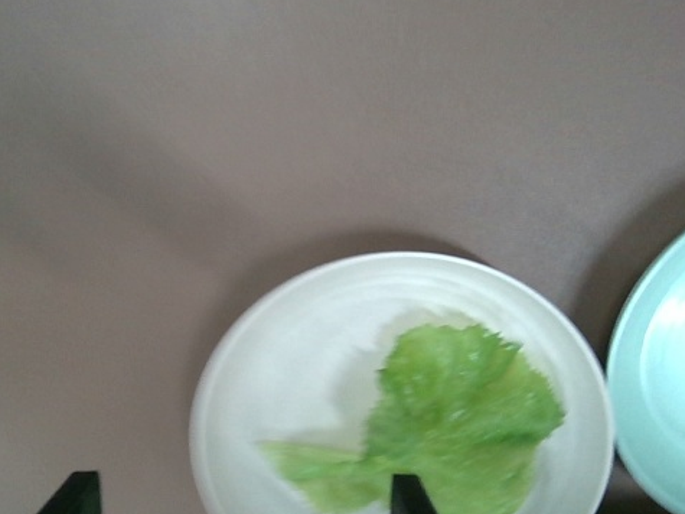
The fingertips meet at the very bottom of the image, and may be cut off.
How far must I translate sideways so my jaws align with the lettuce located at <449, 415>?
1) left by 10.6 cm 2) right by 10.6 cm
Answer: 2
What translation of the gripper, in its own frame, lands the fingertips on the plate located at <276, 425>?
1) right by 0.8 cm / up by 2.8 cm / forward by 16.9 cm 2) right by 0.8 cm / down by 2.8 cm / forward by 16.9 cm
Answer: 2
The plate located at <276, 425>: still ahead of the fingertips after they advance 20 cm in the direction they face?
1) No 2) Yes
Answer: 1
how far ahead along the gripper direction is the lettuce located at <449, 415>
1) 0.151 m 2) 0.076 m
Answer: 1
